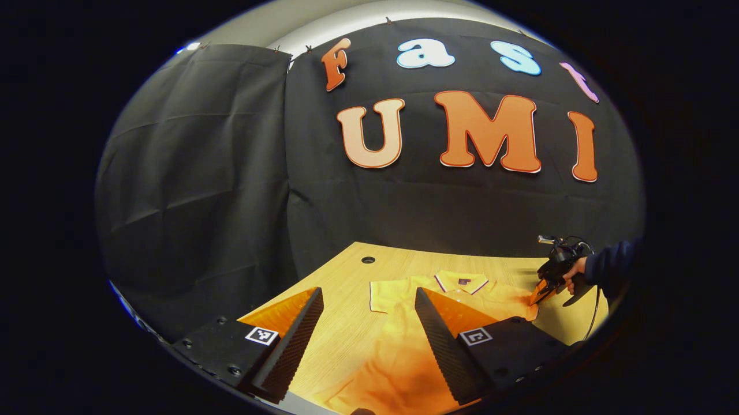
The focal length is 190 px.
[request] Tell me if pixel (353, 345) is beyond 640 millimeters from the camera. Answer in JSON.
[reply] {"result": false}
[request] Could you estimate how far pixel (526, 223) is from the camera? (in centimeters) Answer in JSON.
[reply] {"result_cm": 51.9}
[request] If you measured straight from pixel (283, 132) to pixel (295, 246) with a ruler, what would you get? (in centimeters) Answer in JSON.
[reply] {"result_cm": 69.4}
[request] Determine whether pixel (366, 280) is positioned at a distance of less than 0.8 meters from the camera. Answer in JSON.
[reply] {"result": true}
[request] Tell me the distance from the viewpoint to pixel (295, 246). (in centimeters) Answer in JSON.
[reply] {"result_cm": 90.3}
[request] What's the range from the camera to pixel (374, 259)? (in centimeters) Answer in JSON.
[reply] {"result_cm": 71.8}
